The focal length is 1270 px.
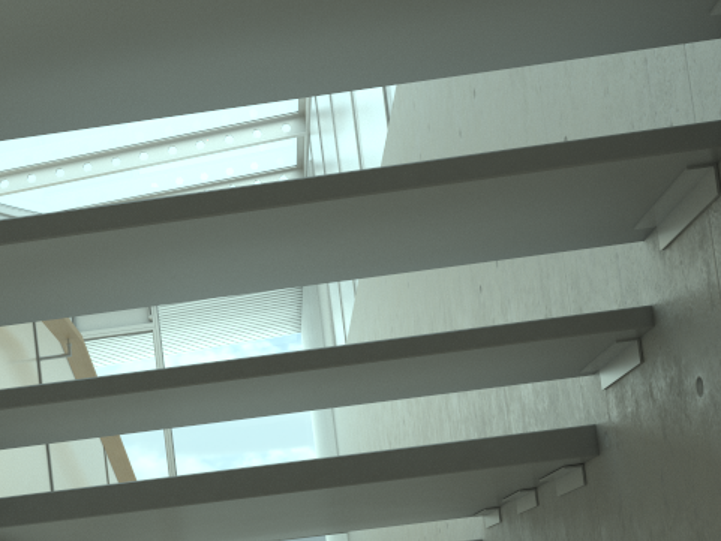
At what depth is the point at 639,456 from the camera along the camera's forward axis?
2578 millimetres

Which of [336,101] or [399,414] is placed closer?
[399,414]

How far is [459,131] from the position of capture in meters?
4.35

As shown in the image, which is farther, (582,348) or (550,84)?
(550,84)

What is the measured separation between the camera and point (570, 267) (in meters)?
3.02

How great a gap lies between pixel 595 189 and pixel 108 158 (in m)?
12.0

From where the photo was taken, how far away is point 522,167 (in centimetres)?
198

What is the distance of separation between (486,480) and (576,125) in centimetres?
86

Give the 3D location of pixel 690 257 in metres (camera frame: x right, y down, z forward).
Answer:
(0.53, -0.01, 2.22)

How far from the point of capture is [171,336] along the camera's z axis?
14.9 meters

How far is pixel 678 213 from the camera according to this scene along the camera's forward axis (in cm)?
224

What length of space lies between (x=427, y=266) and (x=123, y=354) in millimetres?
12792

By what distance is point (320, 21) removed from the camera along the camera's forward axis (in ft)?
5.77

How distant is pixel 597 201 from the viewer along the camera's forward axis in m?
2.17

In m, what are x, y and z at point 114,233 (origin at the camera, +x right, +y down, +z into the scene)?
(-0.37, -0.06, 1.94)

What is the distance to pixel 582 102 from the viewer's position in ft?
9.26

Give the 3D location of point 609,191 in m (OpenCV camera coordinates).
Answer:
(0.38, -0.11, 2.13)

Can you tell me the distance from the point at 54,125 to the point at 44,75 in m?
0.17

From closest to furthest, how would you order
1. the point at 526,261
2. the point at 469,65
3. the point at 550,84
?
the point at 469,65
the point at 550,84
the point at 526,261

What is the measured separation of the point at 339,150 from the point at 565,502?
689 centimetres

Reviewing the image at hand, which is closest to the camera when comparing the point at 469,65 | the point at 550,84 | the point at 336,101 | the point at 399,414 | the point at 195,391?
the point at 469,65

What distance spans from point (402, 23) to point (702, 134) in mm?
498

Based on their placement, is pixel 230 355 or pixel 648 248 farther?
pixel 230 355
